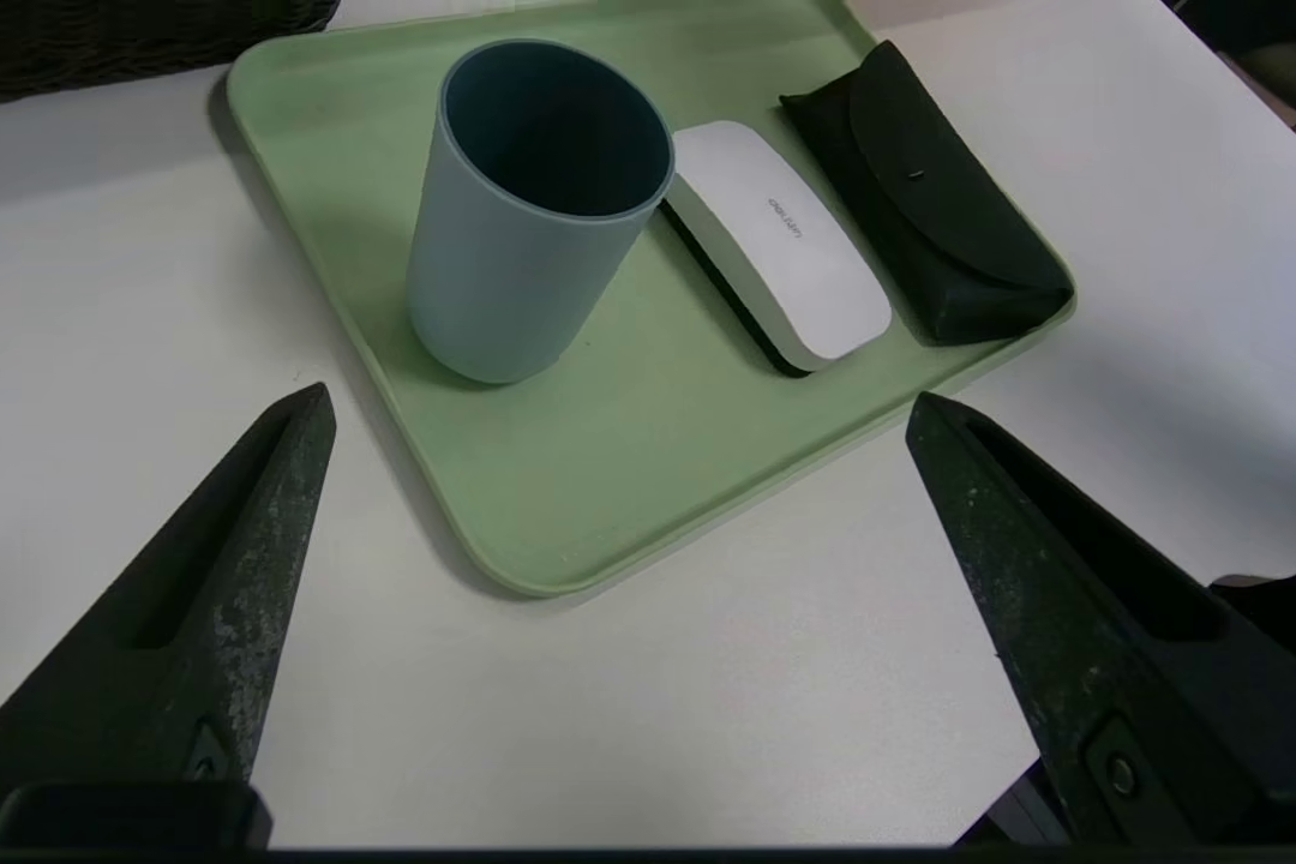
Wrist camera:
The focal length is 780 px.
Whats the length of the teal-blue cup
A. 5.3 cm
B. 11.2 cm
Answer: B
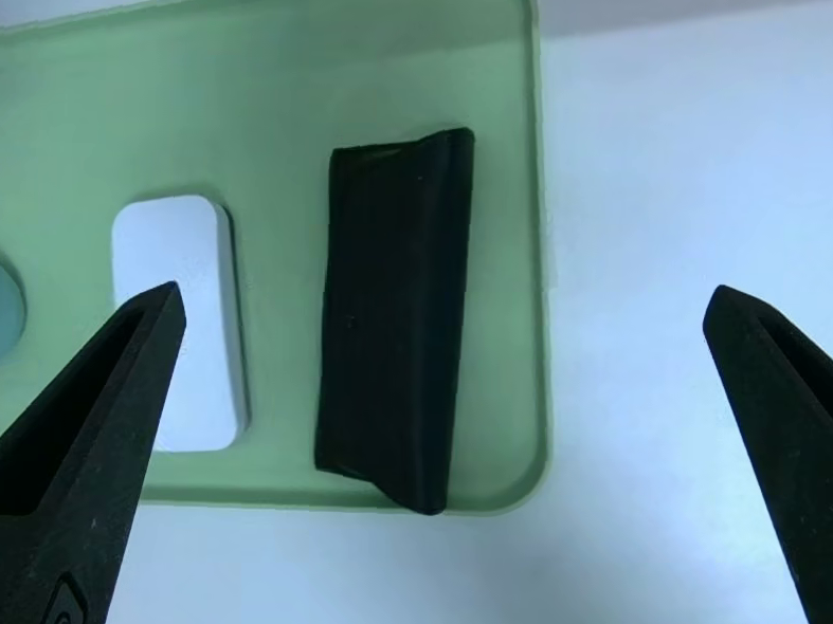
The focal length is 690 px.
Whats the length of the black pouch
A. 43.7 cm
B. 26.4 cm
C. 16.0 cm
Answer: C
